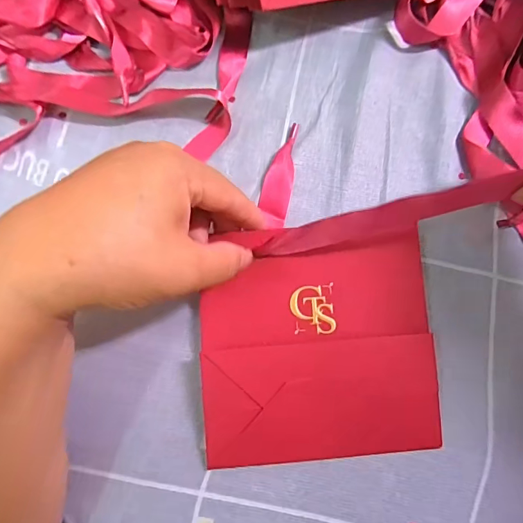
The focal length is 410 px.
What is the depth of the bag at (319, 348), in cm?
25.1
